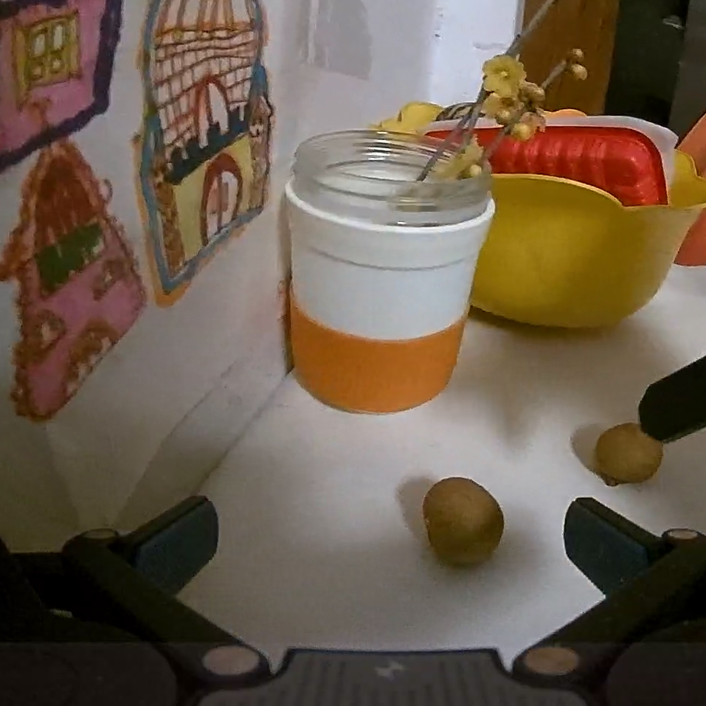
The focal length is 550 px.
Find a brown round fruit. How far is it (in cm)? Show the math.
Pixel: (461, 515)
Edge pixels: (426, 530), (501, 511)
Size in the image = √((501 - 426)² + (530 - 511)²) = 77 px
Physical size ≈ 2.6 cm
Depth = focal length × physical size / size in the image = 550 × 2.6 / 77 = 18.6 cm
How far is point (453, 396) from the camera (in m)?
0.259
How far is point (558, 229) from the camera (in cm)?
23.9
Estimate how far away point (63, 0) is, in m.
0.076
